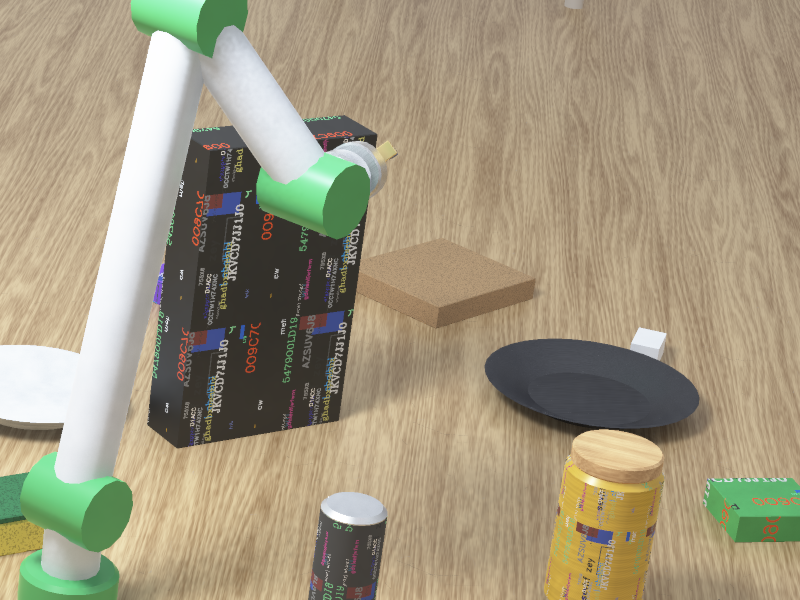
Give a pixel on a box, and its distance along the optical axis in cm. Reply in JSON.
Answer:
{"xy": [441, 282], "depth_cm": 293.4}

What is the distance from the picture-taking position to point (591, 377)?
279.9 centimetres

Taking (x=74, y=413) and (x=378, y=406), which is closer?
(x=74, y=413)

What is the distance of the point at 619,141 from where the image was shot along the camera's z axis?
140.22 inches

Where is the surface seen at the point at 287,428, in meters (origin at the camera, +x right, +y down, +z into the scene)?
(-0.106, 0.122, 2.591)

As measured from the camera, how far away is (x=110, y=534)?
2.180 m

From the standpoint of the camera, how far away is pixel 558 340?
111.61 inches

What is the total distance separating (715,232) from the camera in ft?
10.758

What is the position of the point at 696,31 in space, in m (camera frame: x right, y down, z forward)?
(0.446, -0.404, 4.117)

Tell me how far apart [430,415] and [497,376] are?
102 mm

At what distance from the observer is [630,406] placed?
2.743 m

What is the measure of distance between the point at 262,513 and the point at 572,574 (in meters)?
0.296

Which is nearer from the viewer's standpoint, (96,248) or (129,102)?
(96,248)

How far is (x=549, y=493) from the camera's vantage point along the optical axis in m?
2.538

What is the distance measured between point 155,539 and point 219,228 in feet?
0.961

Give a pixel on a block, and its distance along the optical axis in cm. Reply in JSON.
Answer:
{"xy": [649, 343], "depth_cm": 285.4}

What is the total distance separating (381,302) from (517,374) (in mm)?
220

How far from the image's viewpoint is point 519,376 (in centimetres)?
276.5

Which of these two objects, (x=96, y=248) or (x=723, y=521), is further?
(x=96, y=248)
